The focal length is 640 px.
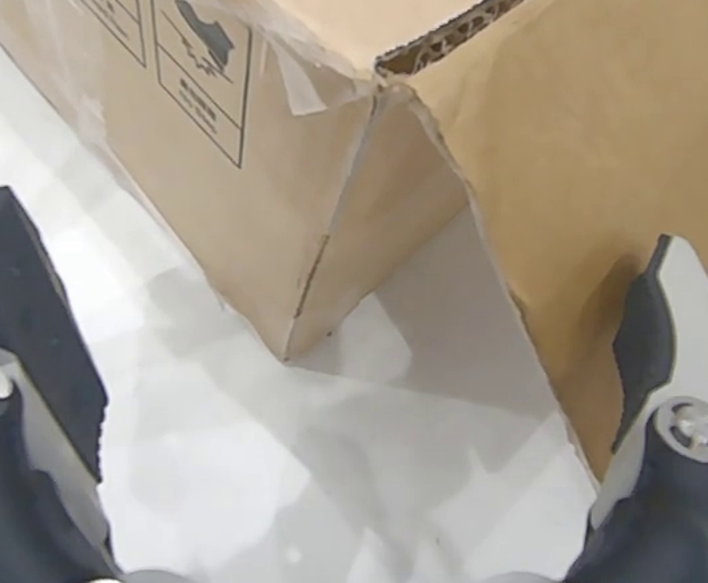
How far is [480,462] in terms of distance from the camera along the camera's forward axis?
9.69 inches

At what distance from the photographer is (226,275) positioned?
0.734 feet

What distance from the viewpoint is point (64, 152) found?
0.846ft

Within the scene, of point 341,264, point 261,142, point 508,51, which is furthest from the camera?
point 341,264

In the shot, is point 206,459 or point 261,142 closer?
point 261,142

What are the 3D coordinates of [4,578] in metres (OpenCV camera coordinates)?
(-0.037, 0.030, 0.069)

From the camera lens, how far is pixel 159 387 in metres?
0.233

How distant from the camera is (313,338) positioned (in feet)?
0.785

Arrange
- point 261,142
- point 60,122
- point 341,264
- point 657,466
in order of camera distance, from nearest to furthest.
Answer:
point 657,466 → point 261,142 → point 341,264 → point 60,122

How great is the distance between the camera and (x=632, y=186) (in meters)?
0.124

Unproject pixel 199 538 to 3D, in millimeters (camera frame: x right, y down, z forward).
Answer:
(-51, 81, 218)

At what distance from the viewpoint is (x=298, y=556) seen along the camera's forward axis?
223 mm

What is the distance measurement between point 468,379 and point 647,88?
0.155 meters

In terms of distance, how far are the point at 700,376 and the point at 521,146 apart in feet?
0.145

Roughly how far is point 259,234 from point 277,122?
0.164 ft

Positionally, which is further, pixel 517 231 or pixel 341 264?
pixel 341 264

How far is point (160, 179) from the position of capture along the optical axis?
0.686 ft

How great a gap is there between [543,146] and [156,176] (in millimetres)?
144

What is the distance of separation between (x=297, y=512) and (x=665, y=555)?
17.0 cm

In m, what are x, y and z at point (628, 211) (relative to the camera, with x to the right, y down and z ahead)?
(0.053, -0.016, 0.125)

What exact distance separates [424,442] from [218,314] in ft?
0.297

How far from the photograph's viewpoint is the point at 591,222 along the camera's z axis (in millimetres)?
119

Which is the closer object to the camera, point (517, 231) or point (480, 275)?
point (517, 231)
